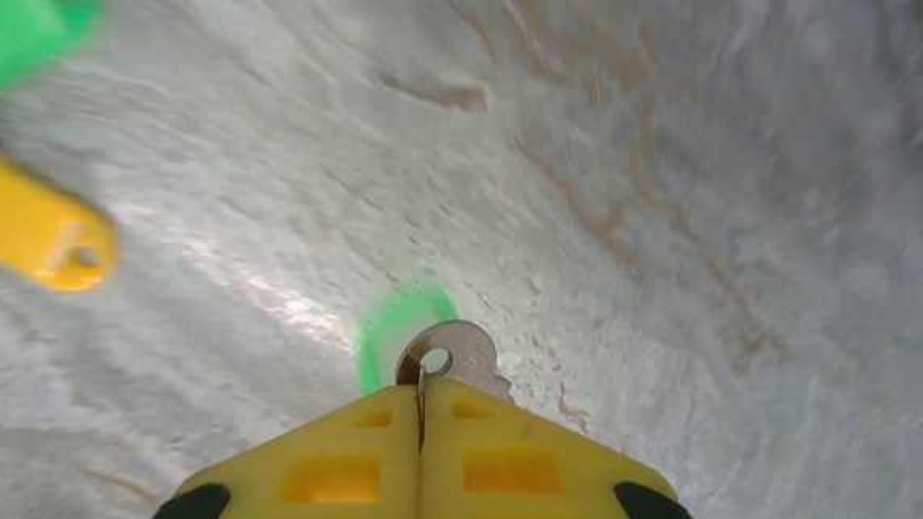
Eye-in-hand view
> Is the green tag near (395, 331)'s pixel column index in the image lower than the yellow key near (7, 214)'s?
no
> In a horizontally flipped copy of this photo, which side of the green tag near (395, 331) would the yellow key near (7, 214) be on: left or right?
right
